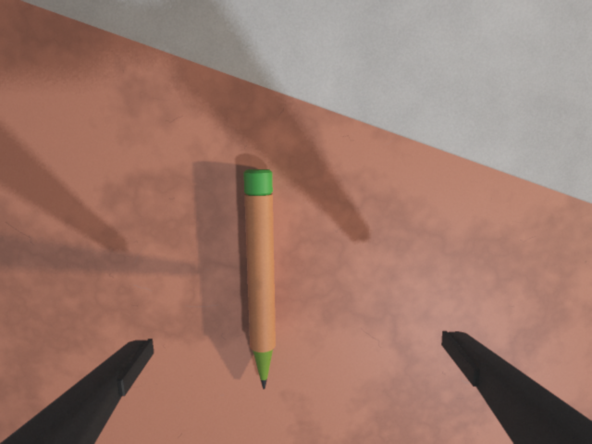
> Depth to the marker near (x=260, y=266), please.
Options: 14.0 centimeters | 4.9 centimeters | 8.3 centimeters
14.0 centimeters
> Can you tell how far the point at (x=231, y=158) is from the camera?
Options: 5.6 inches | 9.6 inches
5.6 inches
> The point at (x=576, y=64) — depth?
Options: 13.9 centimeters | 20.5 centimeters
13.9 centimeters
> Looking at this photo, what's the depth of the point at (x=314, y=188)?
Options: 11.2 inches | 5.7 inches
5.7 inches
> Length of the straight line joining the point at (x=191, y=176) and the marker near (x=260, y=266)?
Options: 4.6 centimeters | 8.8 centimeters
4.6 centimeters
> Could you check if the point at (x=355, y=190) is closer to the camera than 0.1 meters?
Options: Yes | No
No
